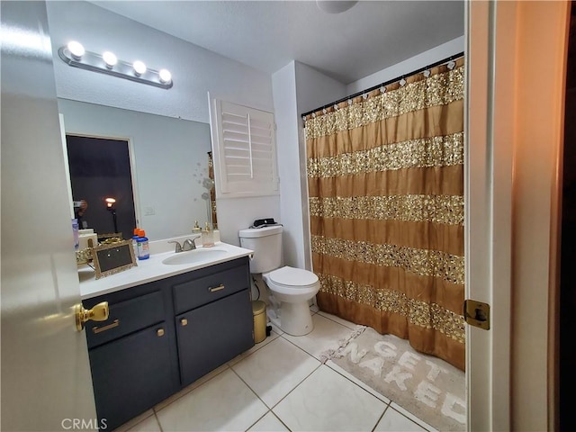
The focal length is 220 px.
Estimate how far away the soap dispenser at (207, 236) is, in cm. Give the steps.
Opposite edges: (206, 222), (209, 247)
True size ≈ 20.9 cm
Apparent size = √((209 - 206)² + (247 - 222)²) = 25 px
Distance = focal length × true size / apparent size = 220 × 20.9 / 25 = 183.9 cm
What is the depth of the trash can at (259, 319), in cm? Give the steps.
Opposite edges: (258, 300), (260, 342)
True size ≈ 35.5 cm
Apparent size = √((260 - 258)² + (342 - 300)²) = 42 px
Distance = focal length × true size / apparent size = 220 × 35.5 / 42 = 186.0 cm
